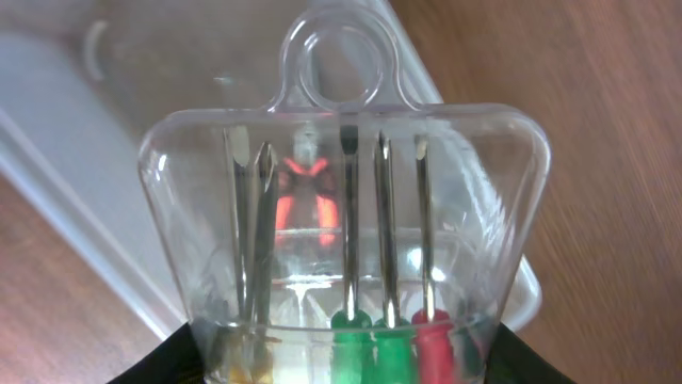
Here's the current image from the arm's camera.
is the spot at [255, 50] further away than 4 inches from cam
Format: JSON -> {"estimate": true}
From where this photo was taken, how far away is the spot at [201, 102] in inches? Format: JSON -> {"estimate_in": 10.0}
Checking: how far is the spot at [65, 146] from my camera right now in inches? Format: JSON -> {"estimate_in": 9.9}
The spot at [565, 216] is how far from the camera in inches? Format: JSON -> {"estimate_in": 11.7}
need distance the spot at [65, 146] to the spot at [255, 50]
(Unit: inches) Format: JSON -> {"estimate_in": 6.2}
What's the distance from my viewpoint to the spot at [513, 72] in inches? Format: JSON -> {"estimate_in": 10.5}
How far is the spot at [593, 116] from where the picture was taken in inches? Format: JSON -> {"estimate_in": 11.1}
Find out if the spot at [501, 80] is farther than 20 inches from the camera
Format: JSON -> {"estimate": false}
